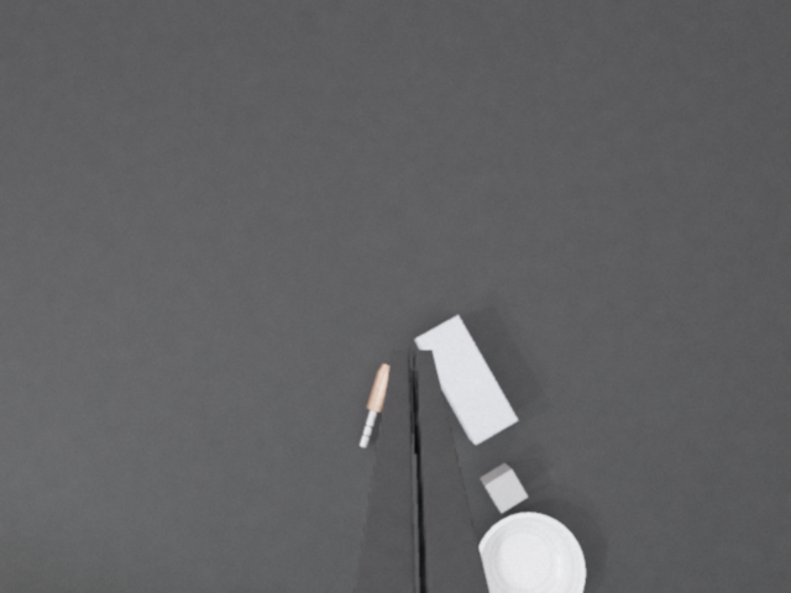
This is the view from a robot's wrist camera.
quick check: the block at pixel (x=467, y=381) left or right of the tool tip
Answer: Right
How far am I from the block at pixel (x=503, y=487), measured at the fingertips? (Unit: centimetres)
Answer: 28.2cm
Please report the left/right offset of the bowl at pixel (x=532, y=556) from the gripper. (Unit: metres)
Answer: Right by 0.101m
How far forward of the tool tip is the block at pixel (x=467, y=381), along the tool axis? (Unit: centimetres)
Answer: 11.9cm
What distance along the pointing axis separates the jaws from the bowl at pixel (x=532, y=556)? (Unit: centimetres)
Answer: 2.0cm
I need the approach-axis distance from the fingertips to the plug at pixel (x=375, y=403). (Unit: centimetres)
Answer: 11.4cm
